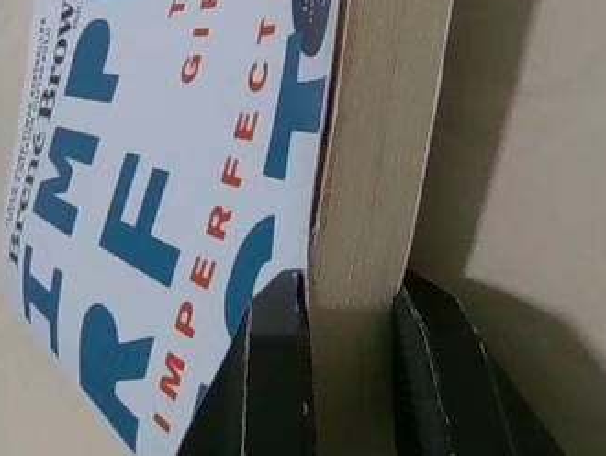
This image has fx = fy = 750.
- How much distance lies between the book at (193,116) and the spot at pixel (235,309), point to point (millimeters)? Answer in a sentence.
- The distance from the book at (193,116) to the spot at pixel (235,309) is 43 millimeters.
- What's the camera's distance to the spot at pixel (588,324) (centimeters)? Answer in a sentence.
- The spot at pixel (588,324) is at a depth of 8.9 centimeters.
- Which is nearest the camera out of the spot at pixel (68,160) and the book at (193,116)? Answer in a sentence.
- Comparing the spot at pixel (68,160) with the book at (193,116), the nearer to the camera is the book at (193,116).
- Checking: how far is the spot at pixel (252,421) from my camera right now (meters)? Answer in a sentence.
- In this image, the depth of the spot at pixel (252,421) is roughly 0.075 meters.
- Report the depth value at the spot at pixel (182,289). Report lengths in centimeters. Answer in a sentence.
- From where the picture was taken, the spot at pixel (182,289) is about 13.7 centimeters away.
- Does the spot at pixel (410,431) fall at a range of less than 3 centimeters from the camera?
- No
